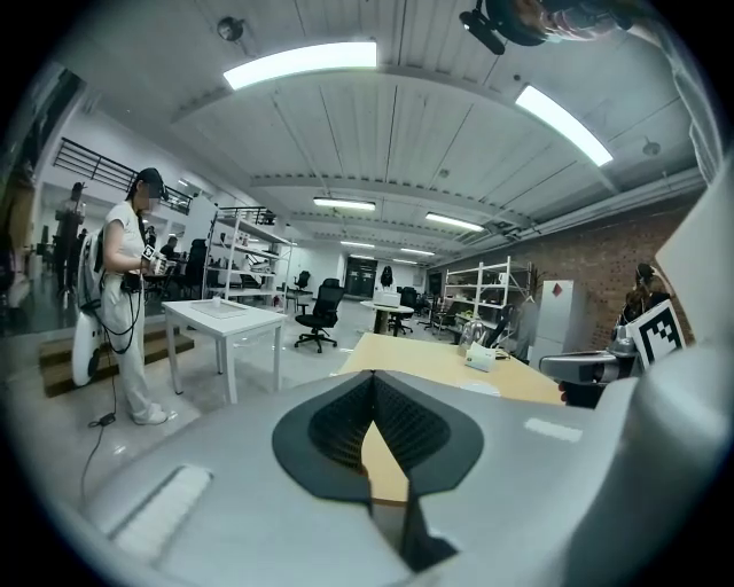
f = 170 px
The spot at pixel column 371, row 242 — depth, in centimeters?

524.2 cm

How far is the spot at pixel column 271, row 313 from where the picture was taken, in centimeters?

122.4 cm

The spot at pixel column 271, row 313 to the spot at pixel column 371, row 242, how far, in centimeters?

440.2 cm

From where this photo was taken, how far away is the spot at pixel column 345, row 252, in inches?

220.6 in

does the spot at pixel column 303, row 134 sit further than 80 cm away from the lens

Yep

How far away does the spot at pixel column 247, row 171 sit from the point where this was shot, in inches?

95.6 in

